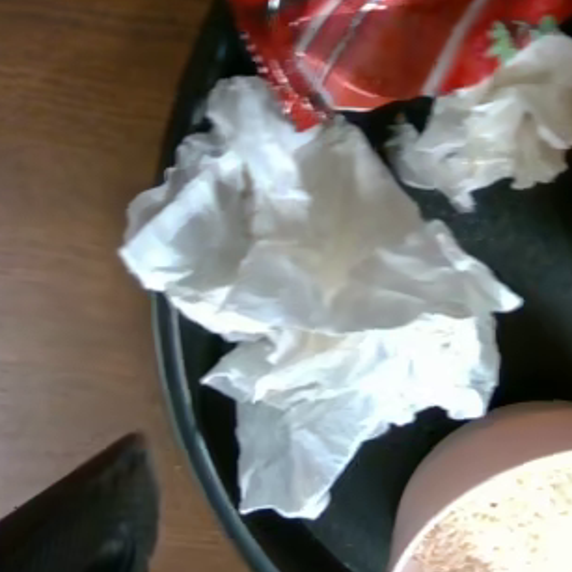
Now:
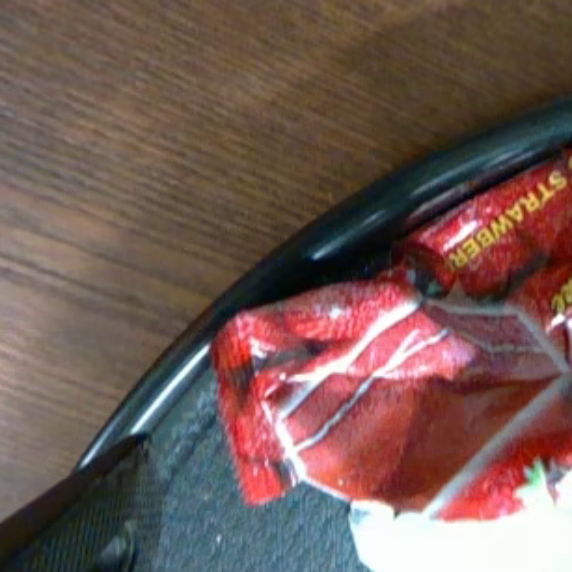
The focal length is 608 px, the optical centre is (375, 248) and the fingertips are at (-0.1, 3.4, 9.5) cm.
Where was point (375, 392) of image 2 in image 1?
[365, 22]
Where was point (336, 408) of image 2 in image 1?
[339, 40]
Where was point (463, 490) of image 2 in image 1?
[449, 67]
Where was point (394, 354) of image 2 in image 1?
out of view
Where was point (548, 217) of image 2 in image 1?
out of view
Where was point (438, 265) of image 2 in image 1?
out of view
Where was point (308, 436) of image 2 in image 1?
[325, 64]
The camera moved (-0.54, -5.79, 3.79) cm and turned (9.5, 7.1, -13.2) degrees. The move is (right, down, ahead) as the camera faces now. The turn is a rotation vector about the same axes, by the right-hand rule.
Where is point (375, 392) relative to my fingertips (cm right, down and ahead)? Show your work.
In image 1: (365, 22)
Lens distortion: small
Without the rotation = (365, 22) rotated by (-9.5, -7.1, 13.2) degrees = (331, 125)
Parallax in y = 125 - 392 = -267 px
Pixels from centre = 125 - 248 = -123 px
Depth = (focal length * move down - pixels from centre * move ahead) / parallax = (608 * (-5.79) - (-123) * 3.79) / (-267) = (-3520.32 - (-466.17)) / (-267) = -3054.15 / (-267) = 11.4 cm
Right of the camera = (x - centre x) * depth / focal length = (375 - 375) * 11.4 / 608 = 0.0 cm
Down from the camera = (y - centre y) * depth / focal length = (392 - 248) * 11.4 / 608 = 2.7 cm
From the fingertips = (right, down, depth) - fingertips = (0.0, 2.7, 11.4) - (-0.1, 3.4, 9.5) = (0.1, -0.7, 1.9) cm
Would the fingertips close on that exact spot? no
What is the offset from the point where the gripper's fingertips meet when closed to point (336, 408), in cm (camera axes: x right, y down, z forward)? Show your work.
In image 1: (339, 40)
Lens distortion: small
Without the rotation = (339, 40) rotated by (-9.5, -7.1, 13.2) degrees = (302, 134)
Parallax in y = 134 - 408 = -274 px
Pixels from centre = 134 - 248 = -114 px
Depth = (focal length * move down - pixels from centre * move ahead) / parallax = (608 * (-5.79) - (-114) * 3.79) / (-274) = (-3520.32 - (-432.06)) / (-274) = -3088.26 / (-274) = 11.3 cm
Right of the camera = (x - centre x) * depth / focal length = (336 - 375) * 11.3 / 608 = -0.7 cm
Down from the camera = (y - centre y) * depth / focal length = (408 - 248) * 11.3 / 608 = 3.0 cm
From the fingertips = (right, down, depth) - fingertips = (-0.7, 3.0, 11.3) - (-0.1, 3.4, 9.5) = (-0.6, -0.4, 1.8) cm
Would the fingertips close on that exact spot? no
